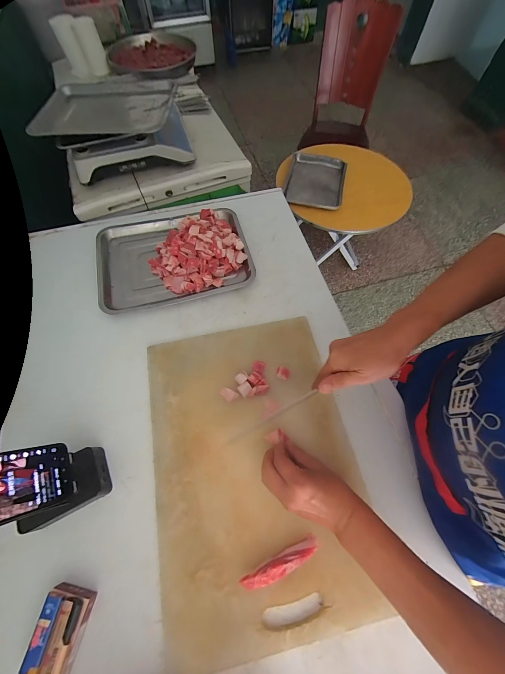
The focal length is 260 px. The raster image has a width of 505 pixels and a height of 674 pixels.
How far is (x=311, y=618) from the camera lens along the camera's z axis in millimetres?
355

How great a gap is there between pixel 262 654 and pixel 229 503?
0.570 feet

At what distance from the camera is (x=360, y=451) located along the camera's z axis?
1.495 feet

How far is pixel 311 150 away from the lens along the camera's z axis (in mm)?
1373

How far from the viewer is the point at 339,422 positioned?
1.554 ft

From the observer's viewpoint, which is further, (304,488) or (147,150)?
(147,150)

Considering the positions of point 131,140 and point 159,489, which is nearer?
point 159,489

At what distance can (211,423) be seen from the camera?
1.500 feet

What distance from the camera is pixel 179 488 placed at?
16.50 inches

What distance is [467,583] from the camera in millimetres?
375

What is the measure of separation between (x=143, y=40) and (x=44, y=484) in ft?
5.269

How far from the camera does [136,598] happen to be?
14.84 inches

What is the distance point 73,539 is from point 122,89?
107.8cm

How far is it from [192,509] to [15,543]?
0.910ft

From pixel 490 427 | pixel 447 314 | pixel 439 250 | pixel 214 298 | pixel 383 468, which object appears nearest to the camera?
pixel 490 427

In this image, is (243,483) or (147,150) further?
(147,150)

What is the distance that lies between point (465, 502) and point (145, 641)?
1.501 feet

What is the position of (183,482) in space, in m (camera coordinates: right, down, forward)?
(-0.112, 0.235, 0.422)

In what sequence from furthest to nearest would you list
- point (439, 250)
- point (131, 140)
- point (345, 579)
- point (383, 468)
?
point (439, 250)
point (131, 140)
point (383, 468)
point (345, 579)

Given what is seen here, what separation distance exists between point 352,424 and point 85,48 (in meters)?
1.556

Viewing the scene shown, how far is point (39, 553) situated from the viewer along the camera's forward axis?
1.309 feet

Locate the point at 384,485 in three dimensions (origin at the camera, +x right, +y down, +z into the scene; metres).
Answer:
(0.217, 0.243, 0.429)

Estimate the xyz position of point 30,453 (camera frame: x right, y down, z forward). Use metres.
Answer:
(-0.287, 0.151, 0.337)
